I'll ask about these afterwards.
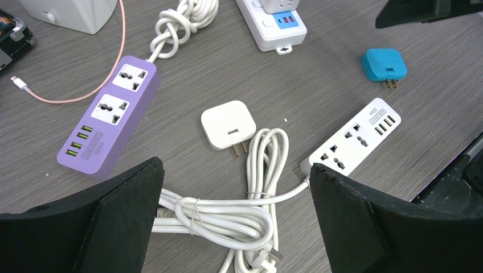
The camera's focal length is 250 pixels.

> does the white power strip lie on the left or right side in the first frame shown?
right
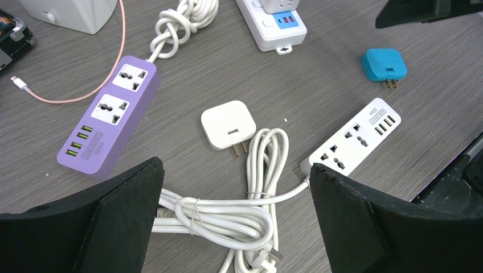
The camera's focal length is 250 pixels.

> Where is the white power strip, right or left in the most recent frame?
right
